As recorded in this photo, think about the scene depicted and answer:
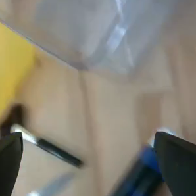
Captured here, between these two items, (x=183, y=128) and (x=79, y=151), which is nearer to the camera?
(x=183, y=128)

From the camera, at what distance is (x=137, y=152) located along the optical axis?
0.774ft

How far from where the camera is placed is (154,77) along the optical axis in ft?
0.80

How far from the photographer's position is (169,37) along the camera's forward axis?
0.24 m

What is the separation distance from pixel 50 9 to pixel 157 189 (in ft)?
0.93

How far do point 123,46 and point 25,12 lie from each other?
0.19 metres

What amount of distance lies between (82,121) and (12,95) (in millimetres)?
133

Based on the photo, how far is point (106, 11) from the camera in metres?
0.28

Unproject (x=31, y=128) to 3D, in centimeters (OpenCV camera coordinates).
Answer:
(-9.6, 4.4, 29.9)

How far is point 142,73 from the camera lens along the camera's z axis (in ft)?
0.82

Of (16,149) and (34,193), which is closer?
(16,149)

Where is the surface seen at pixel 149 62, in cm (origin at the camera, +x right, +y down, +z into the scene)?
(5.6, -4.0, 24.9)

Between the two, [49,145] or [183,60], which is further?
[49,145]

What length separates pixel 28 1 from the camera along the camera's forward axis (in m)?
0.35

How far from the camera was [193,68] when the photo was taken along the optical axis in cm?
23.0

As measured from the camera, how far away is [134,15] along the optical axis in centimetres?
26.6

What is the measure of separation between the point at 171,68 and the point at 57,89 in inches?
5.74

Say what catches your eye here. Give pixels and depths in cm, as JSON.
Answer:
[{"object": "blue bottle", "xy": [137, 183], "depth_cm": 20.4}, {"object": "dark brush", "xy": [48, 149], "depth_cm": 27.2}]
